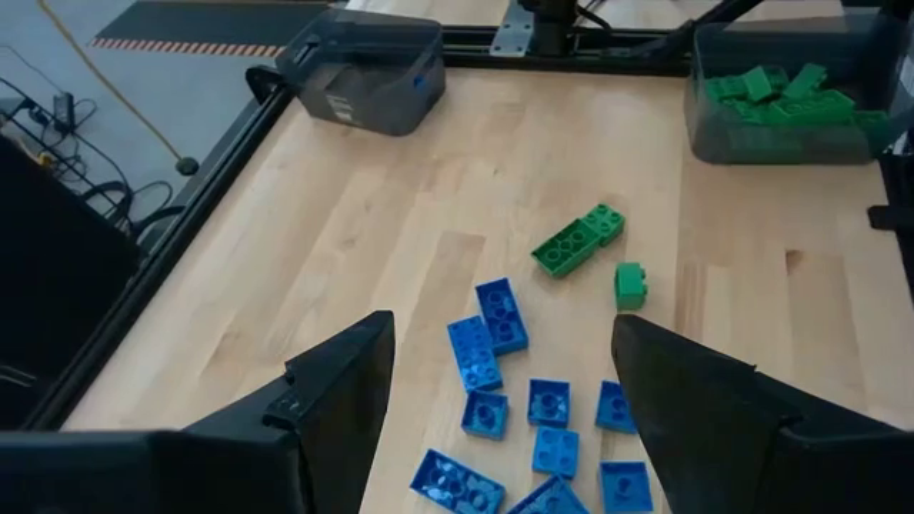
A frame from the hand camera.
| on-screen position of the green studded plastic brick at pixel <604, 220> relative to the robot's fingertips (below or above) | above |
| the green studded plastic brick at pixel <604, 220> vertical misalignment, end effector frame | down by 62 mm |
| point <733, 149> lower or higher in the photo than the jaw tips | higher |
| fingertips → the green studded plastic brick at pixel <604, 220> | 374 mm |
